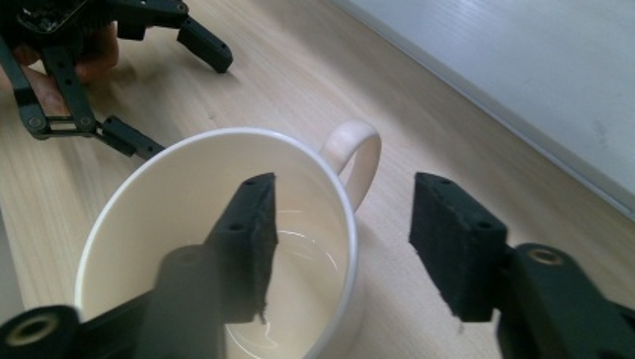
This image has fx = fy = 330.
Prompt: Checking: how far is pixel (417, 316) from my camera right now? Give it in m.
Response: That's 0.160 m.

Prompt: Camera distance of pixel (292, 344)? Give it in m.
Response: Maybe 0.162 m.

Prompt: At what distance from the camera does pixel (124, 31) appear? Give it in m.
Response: About 0.230 m.

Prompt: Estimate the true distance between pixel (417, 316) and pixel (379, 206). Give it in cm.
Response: Close to 6.0 cm.

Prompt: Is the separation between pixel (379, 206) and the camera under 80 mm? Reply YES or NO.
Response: NO

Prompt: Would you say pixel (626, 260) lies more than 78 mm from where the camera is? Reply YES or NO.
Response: YES

